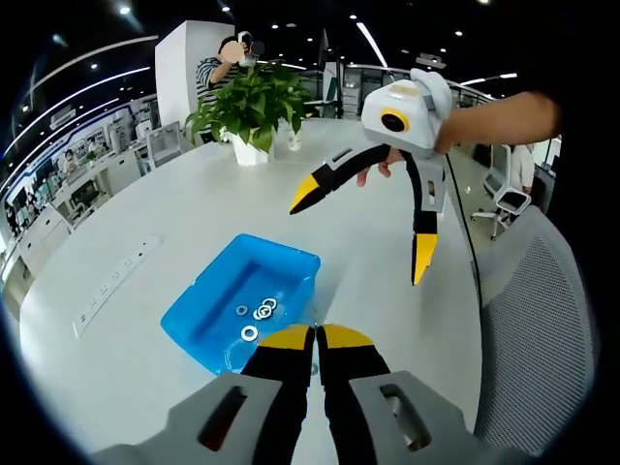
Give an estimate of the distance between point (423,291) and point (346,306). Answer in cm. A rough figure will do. 12
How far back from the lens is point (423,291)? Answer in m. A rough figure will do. 0.25
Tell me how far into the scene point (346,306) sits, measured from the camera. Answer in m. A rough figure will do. 0.24
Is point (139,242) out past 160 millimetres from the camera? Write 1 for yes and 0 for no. 1
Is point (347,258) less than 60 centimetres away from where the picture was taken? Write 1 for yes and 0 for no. 1
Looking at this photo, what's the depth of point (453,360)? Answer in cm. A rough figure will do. 17
